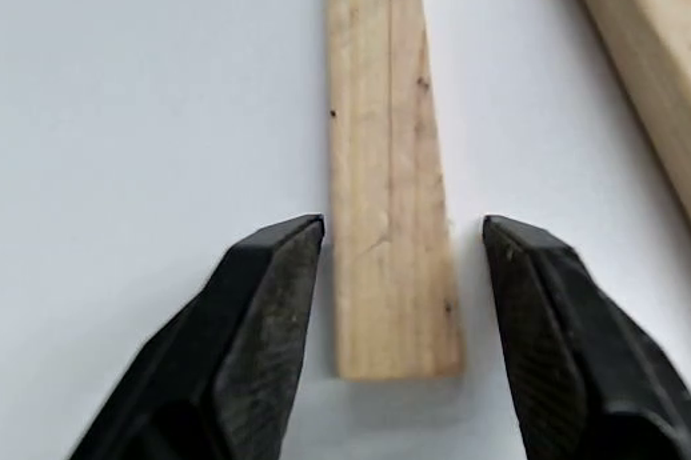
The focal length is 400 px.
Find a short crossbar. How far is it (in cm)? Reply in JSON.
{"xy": [391, 106], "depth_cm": 10.3}
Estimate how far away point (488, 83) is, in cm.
11.5
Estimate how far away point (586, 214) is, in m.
0.10
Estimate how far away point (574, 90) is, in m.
0.11
